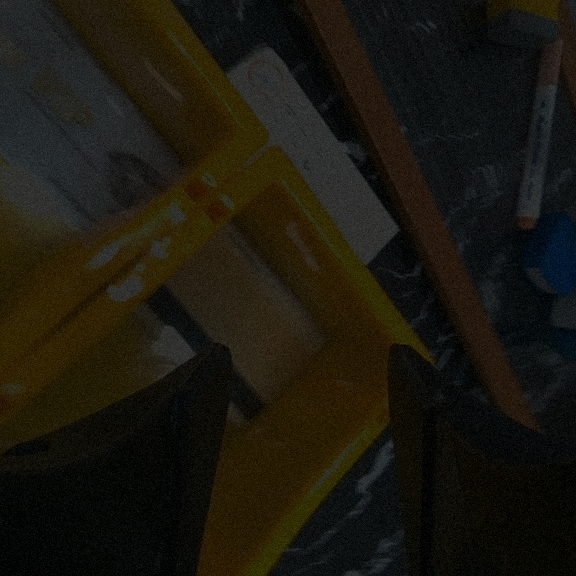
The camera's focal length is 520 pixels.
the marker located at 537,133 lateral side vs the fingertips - Right.
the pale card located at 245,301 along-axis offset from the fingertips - 8.0 cm.
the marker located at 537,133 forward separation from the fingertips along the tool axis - 20.4 cm.
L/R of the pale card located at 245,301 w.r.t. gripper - Left.
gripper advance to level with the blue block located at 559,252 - 14.8 cm.
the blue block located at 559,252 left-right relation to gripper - Right.
